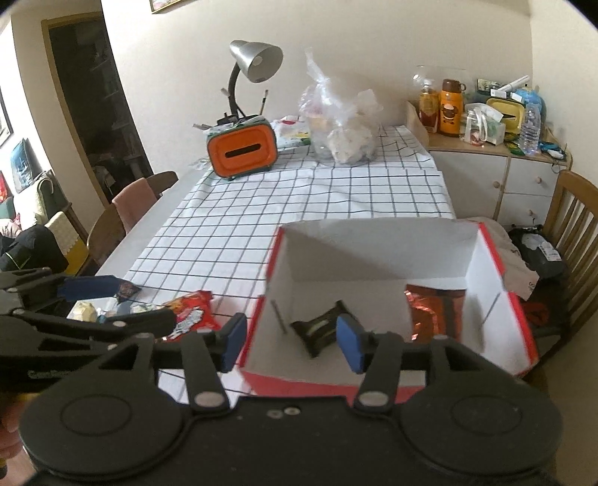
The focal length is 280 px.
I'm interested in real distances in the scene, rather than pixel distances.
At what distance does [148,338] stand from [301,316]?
0.32 meters

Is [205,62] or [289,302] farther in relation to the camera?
[205,62]

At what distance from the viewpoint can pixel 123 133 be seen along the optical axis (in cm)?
264.5

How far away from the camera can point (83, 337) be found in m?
0.10

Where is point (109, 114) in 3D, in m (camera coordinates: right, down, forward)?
(-2.213, -1.684, 2.477)

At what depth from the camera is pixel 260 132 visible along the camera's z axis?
0.69 metres

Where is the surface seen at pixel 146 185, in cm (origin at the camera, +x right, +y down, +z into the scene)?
(-52.1, -24.5, 86.4)

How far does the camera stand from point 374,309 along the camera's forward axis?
14.63 inches

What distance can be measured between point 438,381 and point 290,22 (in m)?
1.15

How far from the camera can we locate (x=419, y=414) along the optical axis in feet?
0.16

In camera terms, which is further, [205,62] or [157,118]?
[157,118]

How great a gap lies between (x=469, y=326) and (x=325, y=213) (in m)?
0.36

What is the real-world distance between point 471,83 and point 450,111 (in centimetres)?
26.5

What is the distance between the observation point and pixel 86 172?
1752mm

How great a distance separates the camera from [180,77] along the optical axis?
3.167ft

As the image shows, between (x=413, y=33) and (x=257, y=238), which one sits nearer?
(x=257, y=238)

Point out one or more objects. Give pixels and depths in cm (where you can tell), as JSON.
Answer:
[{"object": "plastic bag", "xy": [344, 123]}, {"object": "orange foil packet", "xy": [435, 310], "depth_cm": 29.3}, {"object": "box", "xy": [497, 262], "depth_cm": 25.6}, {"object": "checked desk", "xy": [336, 194], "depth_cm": 61.5}, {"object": "lamp", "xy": [255, 61], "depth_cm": 65.9}, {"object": "dark packet", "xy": [317, 331], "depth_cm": 33.4}]

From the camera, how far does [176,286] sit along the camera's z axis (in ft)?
1.57
